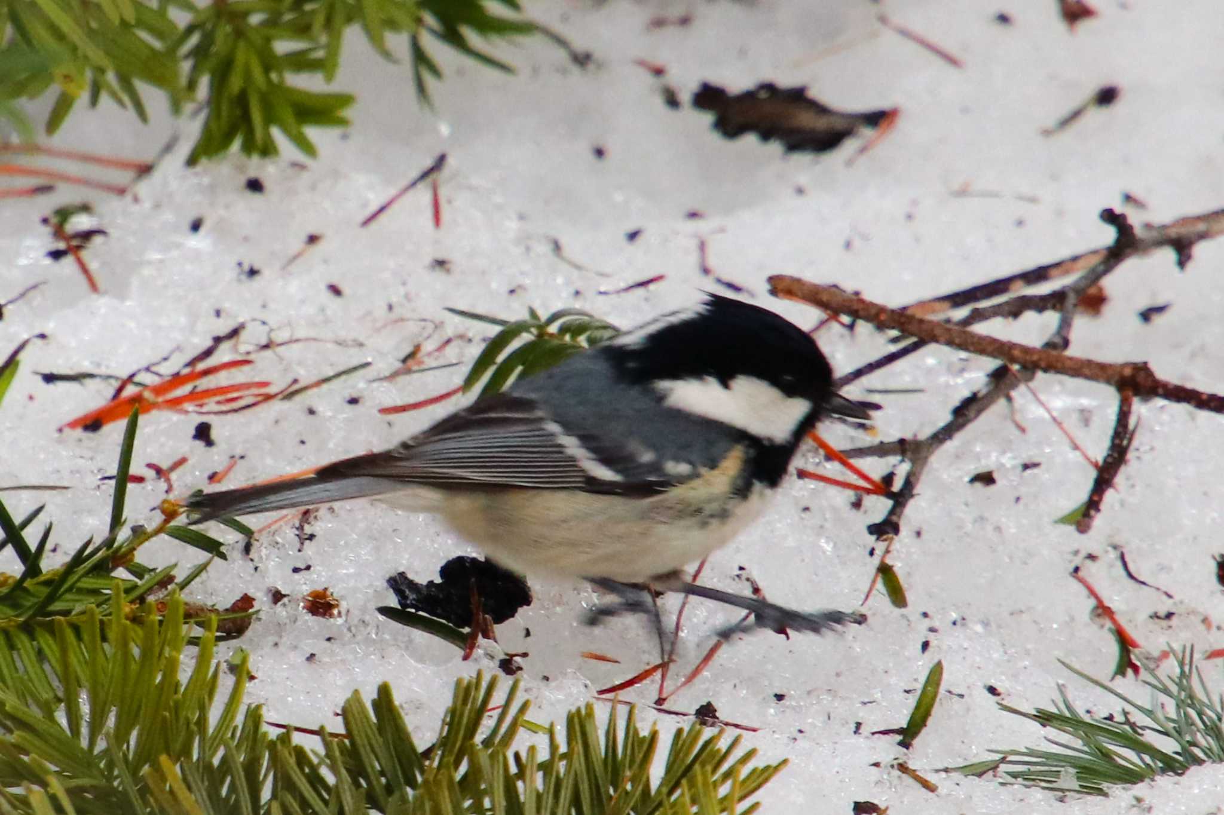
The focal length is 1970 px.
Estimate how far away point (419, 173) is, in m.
0.390
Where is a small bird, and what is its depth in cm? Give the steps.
Location: (608, 456)
Endpoints: (197, 520), (863, 413)
Apparent span = √((863 - 197)² + (520 - 413)²) = 675 px
True span ≈ 10.5 cm
Depth = focal length · true span / apparent span = 1970 · 10.5 / 675 = 30.6 cm
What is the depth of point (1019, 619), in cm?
30.6
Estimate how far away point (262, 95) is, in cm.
35.2
